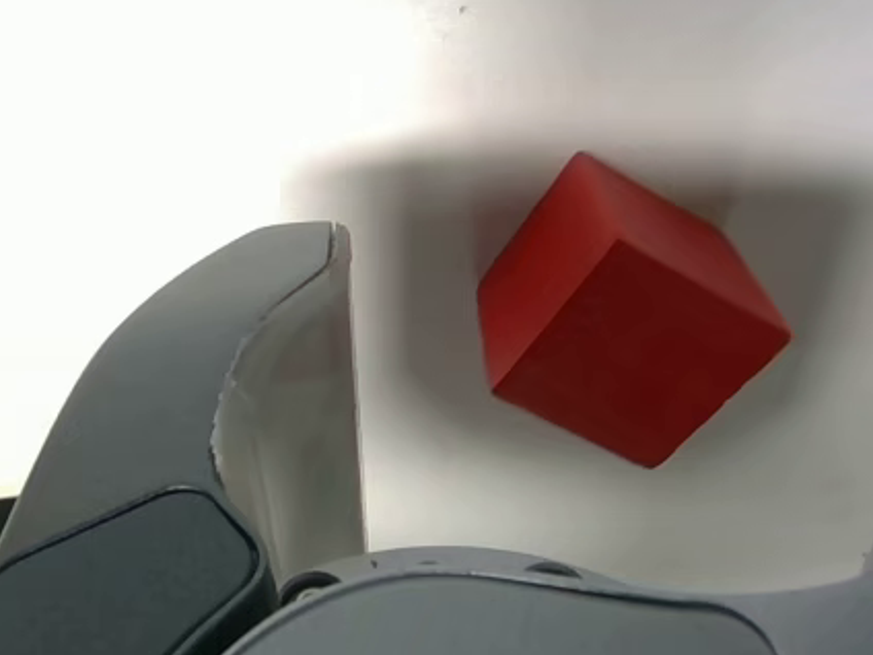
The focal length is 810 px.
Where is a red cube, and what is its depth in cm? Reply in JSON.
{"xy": [629, 312], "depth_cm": 14.5}
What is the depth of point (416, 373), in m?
0.205
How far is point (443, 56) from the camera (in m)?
0.162
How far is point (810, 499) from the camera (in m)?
0.219
